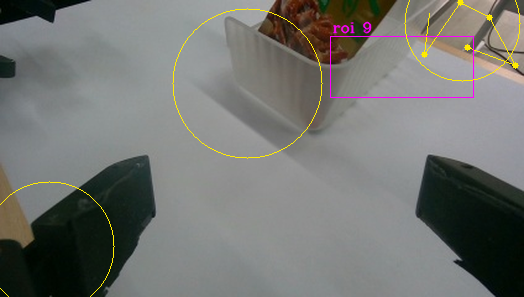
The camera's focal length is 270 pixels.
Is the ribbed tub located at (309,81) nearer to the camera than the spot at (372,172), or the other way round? The ribbed tub located at (309,81)
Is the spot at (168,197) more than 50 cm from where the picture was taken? No
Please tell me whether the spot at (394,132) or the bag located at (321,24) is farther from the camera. The spot at (394,132)
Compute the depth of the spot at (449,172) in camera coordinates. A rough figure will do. 7 cm
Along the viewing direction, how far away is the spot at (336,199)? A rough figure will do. 24 cm
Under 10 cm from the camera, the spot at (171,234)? No
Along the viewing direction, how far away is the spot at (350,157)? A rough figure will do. 26 cm
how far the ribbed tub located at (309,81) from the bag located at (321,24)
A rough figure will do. 6 cm
